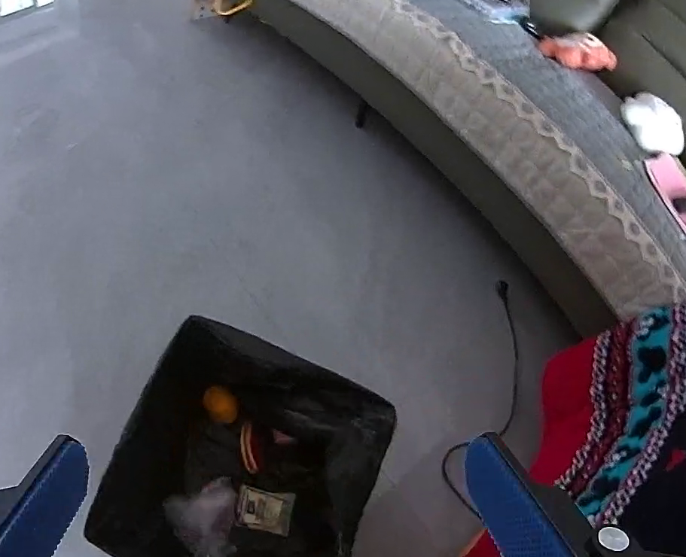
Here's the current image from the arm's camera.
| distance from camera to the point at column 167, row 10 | 140.5 cm |
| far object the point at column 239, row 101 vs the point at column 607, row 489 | The point at column 239, row 101 |
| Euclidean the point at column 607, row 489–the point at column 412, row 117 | 83.6 cm |
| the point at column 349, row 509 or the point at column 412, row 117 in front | The point at column 349, row 509 |
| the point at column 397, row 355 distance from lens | 92.3 cm |
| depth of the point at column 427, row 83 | 90.7 cm |
